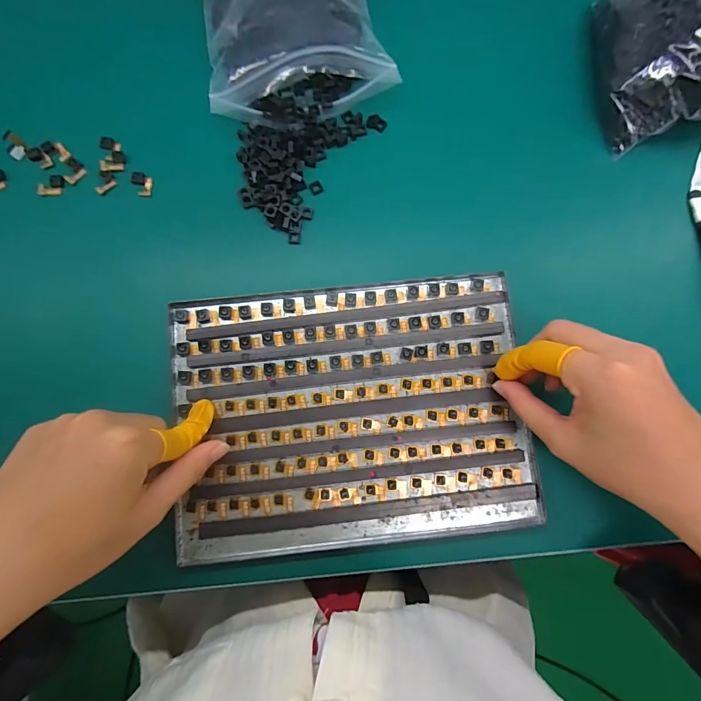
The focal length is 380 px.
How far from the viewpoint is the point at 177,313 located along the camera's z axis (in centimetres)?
27.9

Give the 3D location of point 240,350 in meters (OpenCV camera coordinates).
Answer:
(-0.080, 0.000, 0.277)

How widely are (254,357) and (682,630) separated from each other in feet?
1.010

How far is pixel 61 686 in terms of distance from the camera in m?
0.431

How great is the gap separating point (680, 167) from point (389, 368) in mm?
294

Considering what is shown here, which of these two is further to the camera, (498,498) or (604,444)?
(498,498)

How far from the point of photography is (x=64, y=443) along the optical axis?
18.9 cm

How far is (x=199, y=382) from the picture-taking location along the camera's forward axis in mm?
276

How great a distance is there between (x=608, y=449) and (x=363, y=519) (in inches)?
6.13

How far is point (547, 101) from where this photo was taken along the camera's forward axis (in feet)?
1.152

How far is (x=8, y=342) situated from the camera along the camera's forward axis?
1.572 ft

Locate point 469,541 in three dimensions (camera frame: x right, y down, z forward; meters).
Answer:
(0.083, 0.133, 0.266)

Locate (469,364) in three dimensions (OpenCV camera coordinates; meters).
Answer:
(0.087, 0.010, 0.279)

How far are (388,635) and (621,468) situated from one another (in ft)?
0.485

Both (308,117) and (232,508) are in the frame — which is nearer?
(232,508)

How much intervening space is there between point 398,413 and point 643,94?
29.6 cm

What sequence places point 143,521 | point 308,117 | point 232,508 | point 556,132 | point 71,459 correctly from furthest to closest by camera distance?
point 556,132
point 308,117
point 232,508
point 143,521
point 71,459

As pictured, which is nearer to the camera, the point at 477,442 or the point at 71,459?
the point at 71,459

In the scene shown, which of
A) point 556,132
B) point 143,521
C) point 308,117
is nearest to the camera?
point 143,521

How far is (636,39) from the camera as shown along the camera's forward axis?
0.277 m

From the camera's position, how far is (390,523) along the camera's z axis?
0.865 feet

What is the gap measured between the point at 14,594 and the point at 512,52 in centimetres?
51.4

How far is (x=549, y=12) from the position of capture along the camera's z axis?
0.332m
